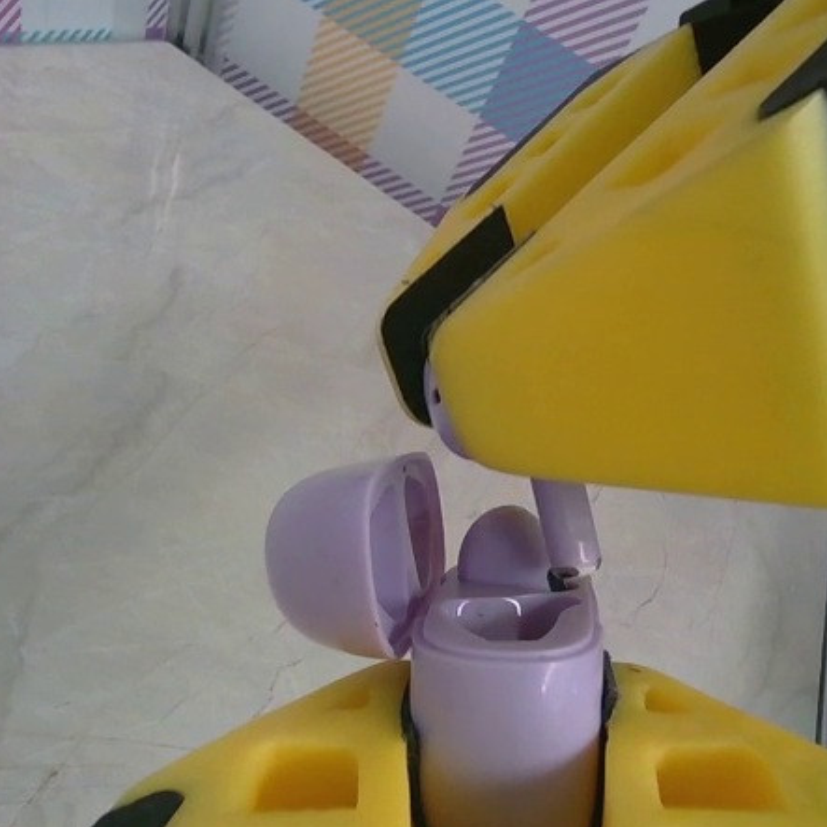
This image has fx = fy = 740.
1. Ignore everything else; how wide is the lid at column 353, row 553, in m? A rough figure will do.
0.02 meters wide.
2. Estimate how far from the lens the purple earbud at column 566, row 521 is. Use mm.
Looks like 85 millimeters.
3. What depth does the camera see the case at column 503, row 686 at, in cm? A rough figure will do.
7 centimeters, roughly.
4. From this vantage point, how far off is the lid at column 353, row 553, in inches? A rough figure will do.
Its depth is about 3 inches.
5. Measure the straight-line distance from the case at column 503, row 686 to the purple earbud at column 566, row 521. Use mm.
Just about 21 millimeters.
